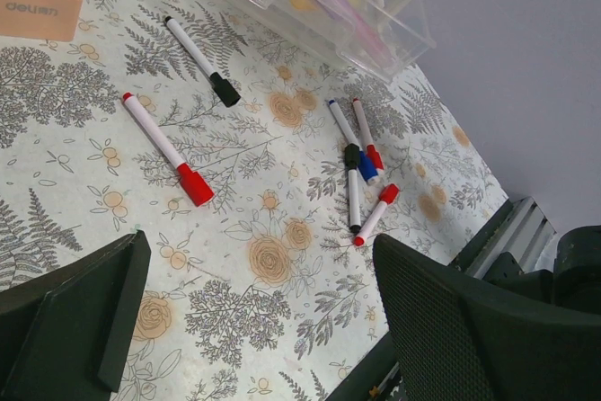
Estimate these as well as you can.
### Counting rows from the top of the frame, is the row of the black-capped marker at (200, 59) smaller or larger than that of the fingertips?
Smaller

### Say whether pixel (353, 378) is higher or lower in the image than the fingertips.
Lower

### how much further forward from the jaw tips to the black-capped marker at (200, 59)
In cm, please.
~24.5 centimetres

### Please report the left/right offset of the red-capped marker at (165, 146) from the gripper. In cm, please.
Left: 7.3 centimetres

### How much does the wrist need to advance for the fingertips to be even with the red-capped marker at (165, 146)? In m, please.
~0.134 metres

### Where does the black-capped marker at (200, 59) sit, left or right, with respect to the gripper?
Left

